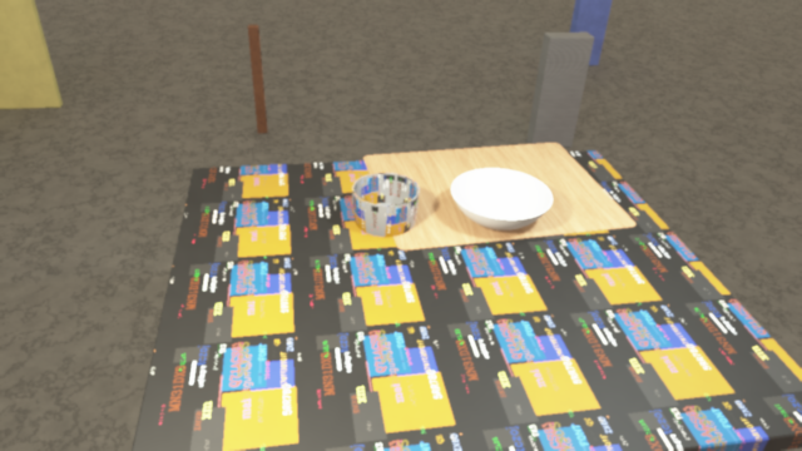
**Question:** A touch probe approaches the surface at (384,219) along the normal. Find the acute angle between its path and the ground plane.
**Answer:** approximately 2°

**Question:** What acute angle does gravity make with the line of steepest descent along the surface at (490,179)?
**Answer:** approximately 32°

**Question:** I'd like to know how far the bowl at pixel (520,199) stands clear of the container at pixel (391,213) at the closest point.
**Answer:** approximately 2.2 inches

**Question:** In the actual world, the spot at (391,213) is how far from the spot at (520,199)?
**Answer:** approximately 10.2 inches

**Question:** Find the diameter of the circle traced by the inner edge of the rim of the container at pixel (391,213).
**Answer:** approximately 4.2 inches

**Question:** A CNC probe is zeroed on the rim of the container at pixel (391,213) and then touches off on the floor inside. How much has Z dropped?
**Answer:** approximately 2.3 inches

